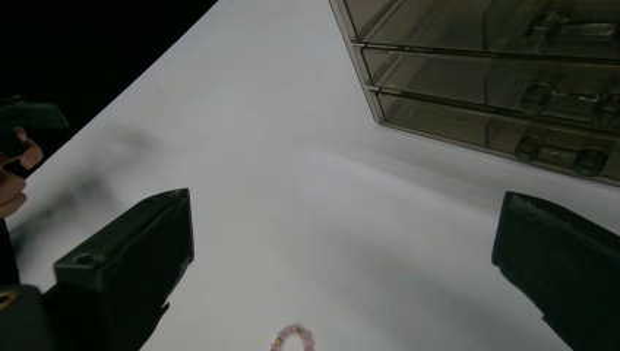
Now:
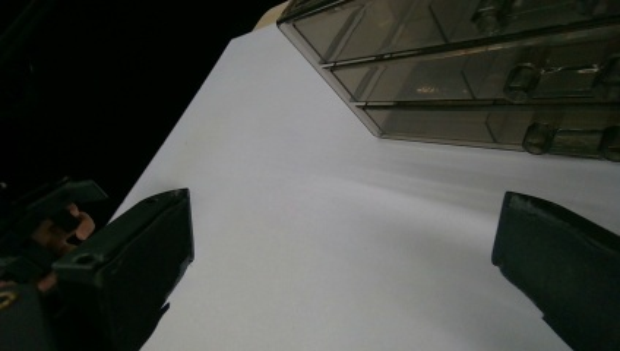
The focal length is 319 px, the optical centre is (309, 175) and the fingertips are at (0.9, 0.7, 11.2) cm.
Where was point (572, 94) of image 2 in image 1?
[573, 115]
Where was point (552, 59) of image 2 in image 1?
[561, 83]
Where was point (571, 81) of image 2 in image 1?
[575, 104]
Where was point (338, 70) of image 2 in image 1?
[367, 52]
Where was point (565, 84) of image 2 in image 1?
[570, 105]
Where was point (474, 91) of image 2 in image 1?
[488, 97]
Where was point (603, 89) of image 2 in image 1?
[599, 116]
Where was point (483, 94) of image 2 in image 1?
[494, 102]
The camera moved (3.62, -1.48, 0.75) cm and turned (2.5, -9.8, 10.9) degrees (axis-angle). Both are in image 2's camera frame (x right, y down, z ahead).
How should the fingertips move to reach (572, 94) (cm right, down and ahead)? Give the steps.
Match in image 1: (573, 115)
Lens distortion: small
With the camera's turn undone = (573, 115) rotated by (-2.5, 9.8, -10.9) degrees = (658, 58)
Shift in x = 658 − 572 = 86 px
Pixels from centre = 658 − 309 = 349 px
Depth = (focal length × move right − pixels from centre × move ahead) ÷ shift = (319 × 3.62 − 349 × 0.75) ÷ 86 = (1154.78 − 261.75) ÷ 86 = 893.03 ÷ 86 = 10.4 cm
Right of the camera = (x − centre x) × depth ÷ focal length = (572 − 309) × 10.4 ÷ 319 = 8.6 cm
Down from the camera = (y − centre y) × depth ÷ focal length = (94 − 175) × 10.4 ÷ 319 = -2.6 cm
From the fingertips = (right, down, depth) − fingertips = (8.6, -2.6, 10.4) − (0.9, 0.7, 11.2) = (7.7, -3.3, -0.8) cm
Would closing now pinch that exact spot? no
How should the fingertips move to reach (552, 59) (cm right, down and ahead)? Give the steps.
Match in image 1: (561, 83)
Lens distortion: small
With the camera's turn undone = (561, 83) rotated by (-2.5, 9.8, -10.9) degrees = (633, 26)
Shift in x = 633 − 552 = 81 px
Pixels from centre = 633 − 309 = 324 px
Depth = (focal length × move right − pixels from centre × move ahead) ÷ shift = (319 × 3.62 − 324 × 0.75) ÷ 81 = (1154.78 − 243) ÷ 81 = 911.78 ÷ 81 = 11.3 cm
Right of the camera = (x − centre x) × depth ÷ focal length = (552 − 309) × 11.3 ÷ 319 = 8.6 cm
Down from the camera = (y − centre y) × depth ÷ focal length = (59 − 175) × 11.3 ÷ 319 = -4.1 cm
From the fingertips = (right, down, depth) − fingertips = (8.6, -4.1, 11.3) − (0.9, 0.7, 11.2) = (7.7, -4.8, 0.1) cm
Would closing now pinch that exact spot? no
